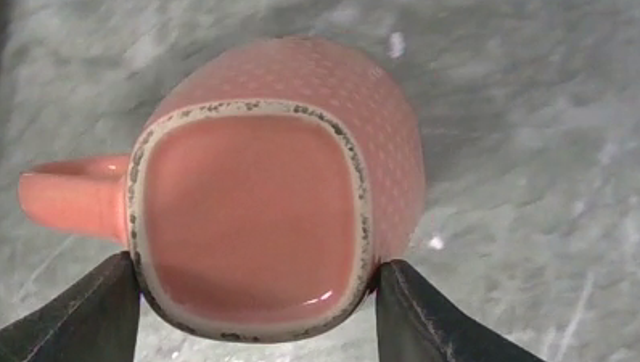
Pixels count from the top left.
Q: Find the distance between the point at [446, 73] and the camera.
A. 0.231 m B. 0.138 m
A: A. 0.231 m
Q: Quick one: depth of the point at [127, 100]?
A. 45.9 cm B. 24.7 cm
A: B. 24.7 cm
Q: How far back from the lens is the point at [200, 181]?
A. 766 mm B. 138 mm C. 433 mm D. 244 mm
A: B. 138 mm
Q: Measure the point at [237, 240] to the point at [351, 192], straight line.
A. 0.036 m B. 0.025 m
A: B. 0.025 m
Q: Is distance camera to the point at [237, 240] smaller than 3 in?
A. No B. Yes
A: A. No
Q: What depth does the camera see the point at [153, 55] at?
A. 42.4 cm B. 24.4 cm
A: B. 24.4 cm
